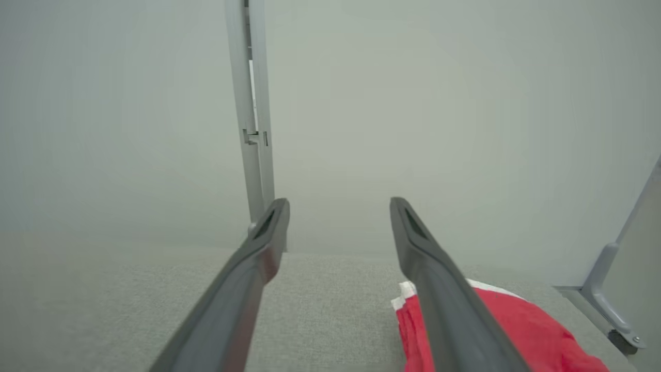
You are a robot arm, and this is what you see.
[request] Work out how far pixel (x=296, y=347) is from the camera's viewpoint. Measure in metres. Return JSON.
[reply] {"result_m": 0.256}
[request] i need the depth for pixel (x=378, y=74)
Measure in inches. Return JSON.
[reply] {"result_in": 21.5}
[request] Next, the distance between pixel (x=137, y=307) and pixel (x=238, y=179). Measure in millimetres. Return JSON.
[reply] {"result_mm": 419}
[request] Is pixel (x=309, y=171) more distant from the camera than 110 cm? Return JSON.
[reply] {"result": false}
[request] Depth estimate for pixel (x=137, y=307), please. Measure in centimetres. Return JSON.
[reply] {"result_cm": 29.0}
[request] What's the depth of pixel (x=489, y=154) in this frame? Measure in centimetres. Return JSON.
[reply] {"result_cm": 59.7}
